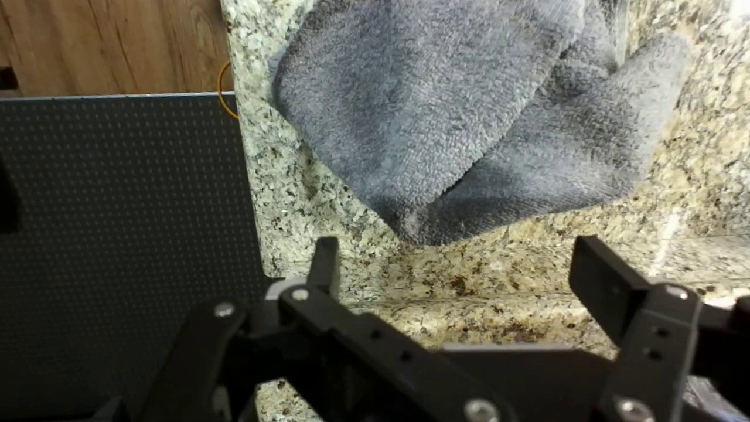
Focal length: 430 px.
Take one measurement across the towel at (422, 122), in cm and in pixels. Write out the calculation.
True span ≈ 24.0 cm
Opposite edges: (290, 122), (665, 122)
Span in pixels = 665 - 290 = 375 px
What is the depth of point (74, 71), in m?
1.13
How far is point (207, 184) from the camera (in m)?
1.31
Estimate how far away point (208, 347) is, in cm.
9.4
